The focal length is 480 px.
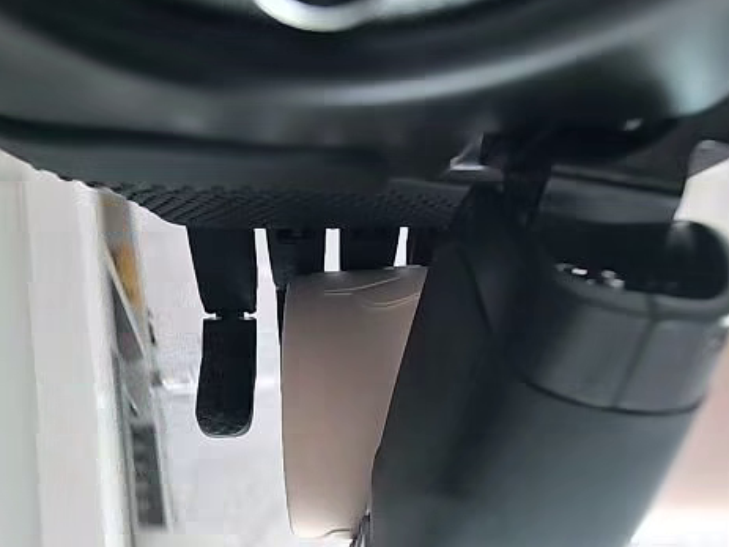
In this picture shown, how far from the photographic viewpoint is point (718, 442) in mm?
102

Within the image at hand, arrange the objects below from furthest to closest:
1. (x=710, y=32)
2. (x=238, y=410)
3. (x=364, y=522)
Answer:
(x=238, y=410), (x=364, y=522), (x=710, y=32)

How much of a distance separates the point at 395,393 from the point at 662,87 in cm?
5.3

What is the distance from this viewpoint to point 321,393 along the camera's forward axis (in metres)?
0.10

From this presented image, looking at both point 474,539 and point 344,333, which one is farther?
point 344,333

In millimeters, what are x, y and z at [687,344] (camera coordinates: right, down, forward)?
(33, 7, 49)

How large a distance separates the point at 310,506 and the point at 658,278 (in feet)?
0.26

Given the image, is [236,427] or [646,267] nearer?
[646,267]

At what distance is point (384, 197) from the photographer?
92mm

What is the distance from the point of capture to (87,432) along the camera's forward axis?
305mm

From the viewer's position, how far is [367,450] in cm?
9.5

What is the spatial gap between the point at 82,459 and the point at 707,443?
1.110 ft

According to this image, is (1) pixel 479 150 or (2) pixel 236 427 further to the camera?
(2) pixel 236 427

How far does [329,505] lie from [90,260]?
1.086 ft

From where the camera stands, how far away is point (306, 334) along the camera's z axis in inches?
4.22

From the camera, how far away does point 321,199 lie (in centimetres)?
9.4

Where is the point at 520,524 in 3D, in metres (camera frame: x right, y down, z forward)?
(0.021, 0.034, 0.061)

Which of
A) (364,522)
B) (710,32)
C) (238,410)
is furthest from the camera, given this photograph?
(238,410)

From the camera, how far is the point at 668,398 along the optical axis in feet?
0.17

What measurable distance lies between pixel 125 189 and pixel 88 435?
296 millimetres

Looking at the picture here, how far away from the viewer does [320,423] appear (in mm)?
97

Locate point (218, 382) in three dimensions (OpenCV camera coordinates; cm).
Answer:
(-4.4, 3.3, 13.9)

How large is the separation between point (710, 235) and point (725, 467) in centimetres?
7.7
